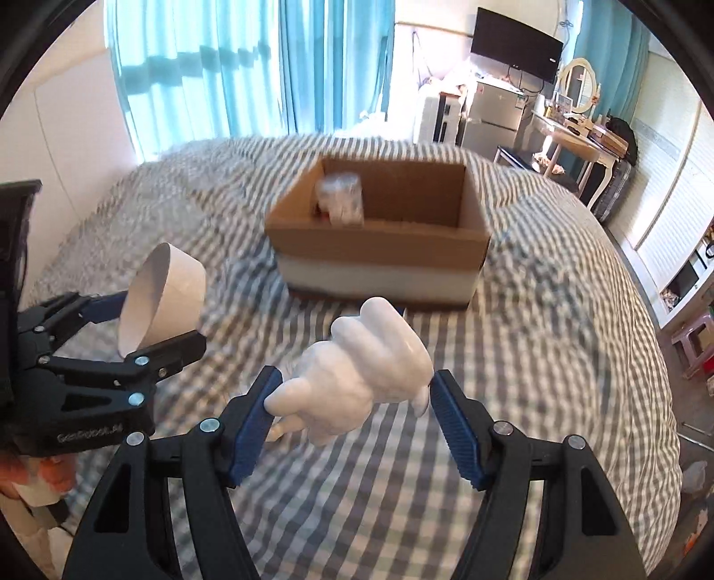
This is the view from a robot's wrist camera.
> Between pixel (340, 165) and pixel (453, 432), how far is it? Answer in centimeters.
38.5 centimetres
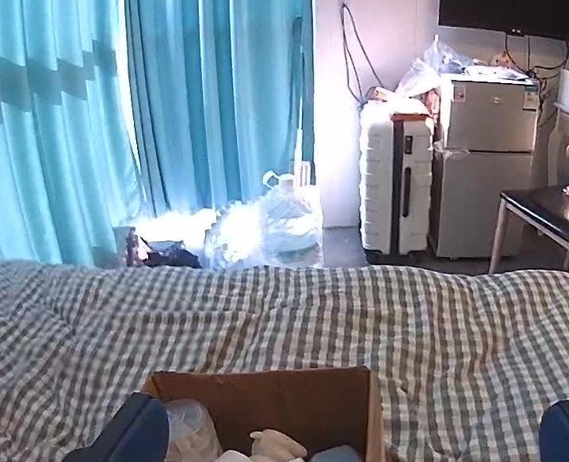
> Between pixel (341, 443) and pixel (34, 36), how far is it? Answer in centimeters.
169.0 centimetres
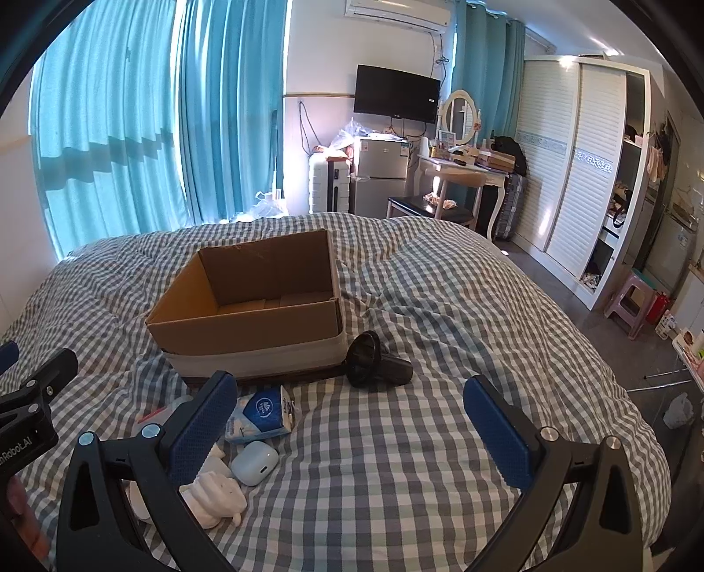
> Between pixel (316, 173) and pixel (189, 371), how far is it? Answer in centimeters.
177.3 centimetres
